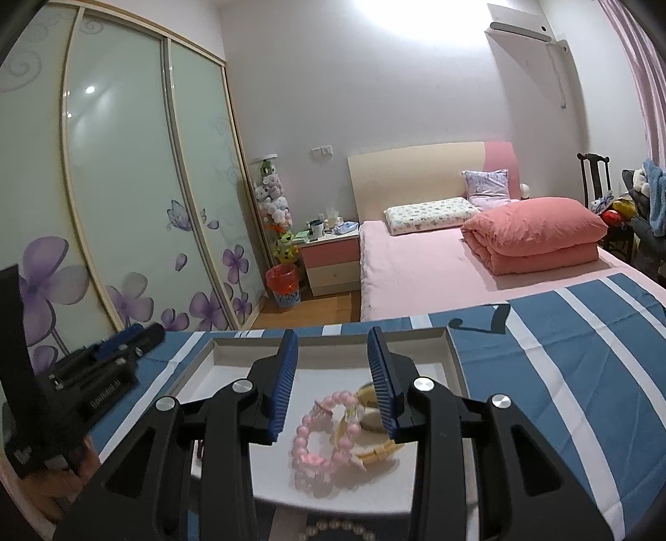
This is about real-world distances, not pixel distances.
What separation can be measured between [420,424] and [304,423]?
19.4 cm

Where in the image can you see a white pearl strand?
(334, 530)

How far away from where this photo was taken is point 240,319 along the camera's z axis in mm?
1758

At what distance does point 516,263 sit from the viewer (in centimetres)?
91.3

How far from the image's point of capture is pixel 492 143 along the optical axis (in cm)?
173.4

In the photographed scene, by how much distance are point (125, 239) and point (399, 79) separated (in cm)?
220.4

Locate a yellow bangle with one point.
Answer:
[376,449]

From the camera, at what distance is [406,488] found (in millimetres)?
146

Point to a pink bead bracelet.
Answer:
[317,436]

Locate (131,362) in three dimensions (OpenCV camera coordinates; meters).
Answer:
(-0.127, 0.058, 0.122)

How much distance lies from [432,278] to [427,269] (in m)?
0.088

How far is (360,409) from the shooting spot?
19.1 cm

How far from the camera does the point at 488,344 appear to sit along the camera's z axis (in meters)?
0.272

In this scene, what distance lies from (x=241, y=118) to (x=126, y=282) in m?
1.761

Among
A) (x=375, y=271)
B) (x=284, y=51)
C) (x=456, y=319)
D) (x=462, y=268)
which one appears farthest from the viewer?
(x=284, y=51)

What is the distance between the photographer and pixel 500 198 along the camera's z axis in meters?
1.707

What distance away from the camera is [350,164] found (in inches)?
77.67

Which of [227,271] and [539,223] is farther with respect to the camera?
[227,271]

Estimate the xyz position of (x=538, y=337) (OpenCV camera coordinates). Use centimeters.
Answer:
(26.0, 8.5, 24.8)

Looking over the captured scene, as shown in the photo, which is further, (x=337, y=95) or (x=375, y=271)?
(x=337, y=95)
